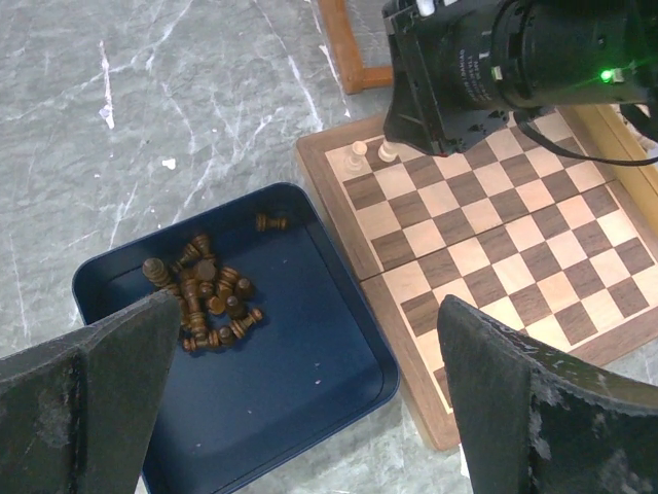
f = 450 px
Relative to my fingertips, how far to the side is the dark blue tray near (263, 396)? (in centimeters) Left: 4.3 cm
What is the remaining forward travel for the fingers to reach the dark blue tray near (263, 396)? (in centimeters) 5.0 cm
